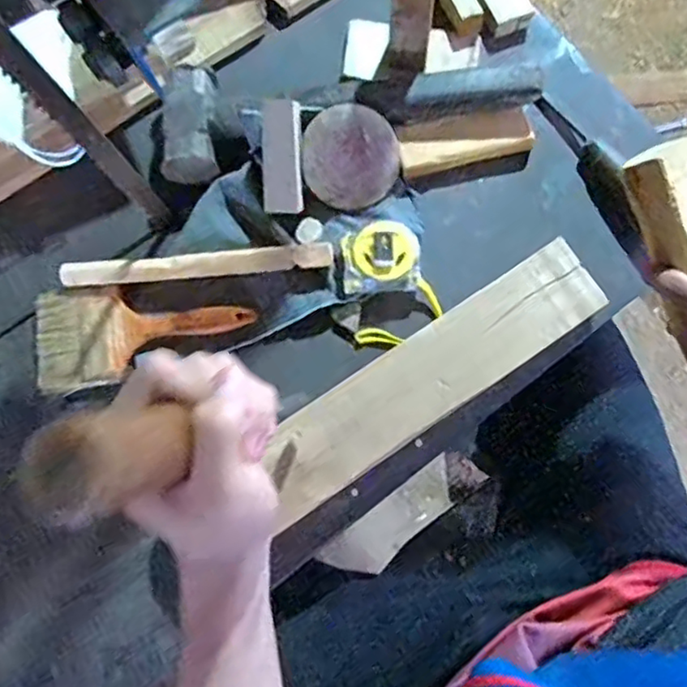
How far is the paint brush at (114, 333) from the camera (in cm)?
54.9
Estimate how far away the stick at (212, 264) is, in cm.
55.4
